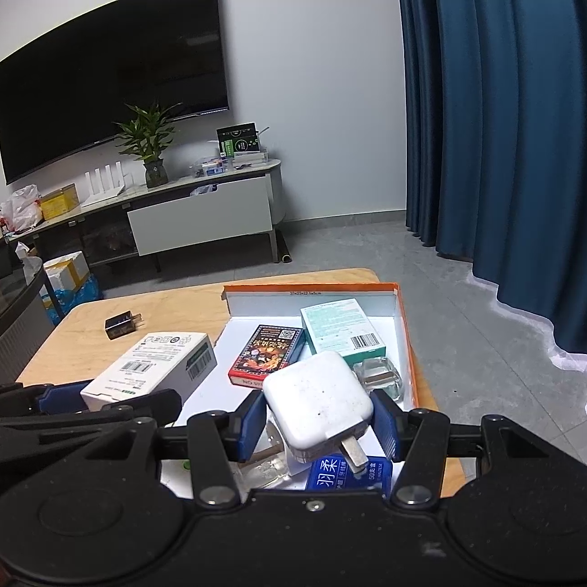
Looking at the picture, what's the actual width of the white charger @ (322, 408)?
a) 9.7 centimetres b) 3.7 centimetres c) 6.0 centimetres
b
